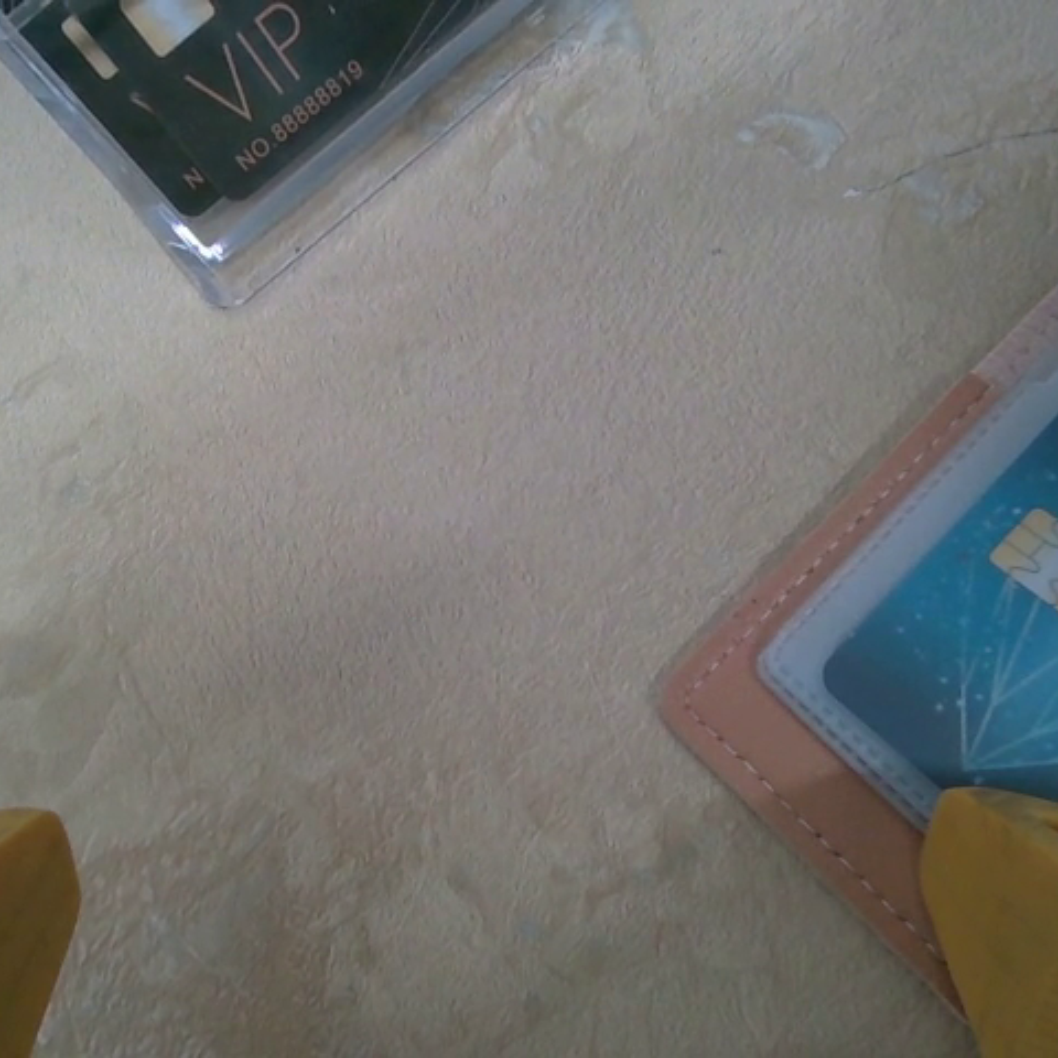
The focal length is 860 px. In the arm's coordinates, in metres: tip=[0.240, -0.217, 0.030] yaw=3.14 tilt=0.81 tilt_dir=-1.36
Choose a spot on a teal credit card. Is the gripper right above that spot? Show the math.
Teal credit card: at (1028, 660)
Spot straight below the gripper: (518, 834)
Gap right in the picture: about 0.059 m
Gap up in the picture: about 0.018 m
Picture right, in the arm's axes = (cos(yaw), sin(yaw)) = (cos(3.14), sin(3.14)) = (-1.000, 0.002)
Picture up, in the arm's axes = (-sin(yaw), cos(yaw)) = (-0.002, -1.000)
Move = gap right * picture right + gap up * picture up = 0.059 * (-1.000, 0.002) + 0.018 * (-0.002, -1.000) = (-0.059, -0.018) m
New position = tip + move = (0.240, -0.217) + (-0.059, -0.018) = (0.181, -0.235) m
Distance to move = sqrt((-0.059)^2 + (-0.018)^2) = 0.062 m
Lined up (within 0.02 m)? 0.062 >= 0.02, so no
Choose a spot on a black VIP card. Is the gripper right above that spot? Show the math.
Black VIP card: at (263, 78)
Spot straight below the gripper: (518, 834)
Gap right in the picture: about -0.034 m
Gap up in the picture: about 0.109 m
Picture right, in the arm's axes = (cos(yaw), sin(yaw)) = (cos(3.14), sin(3.14)) = (-1.000, 0.002)
Picture up, in the arm's axes = (-sin(yaw), cos(yaw)) = (-0.002, -1.000)
Move = gap right * picture right + gap up * picture up = -0.034 * (-1.000, 0.002) + 0.109 * (-0.002, -1.000) = (0.034, -0.109) m
New position = tip + move = (0.240, -0.217) + (0.034, -0.109) = (0.274, -0.326) m
Distance to move = sqrt(0.034^2 + (-0.109)^2) = 0.114 m
Lined up (within 0.02 m)? 0.114 >= 0.02, so no
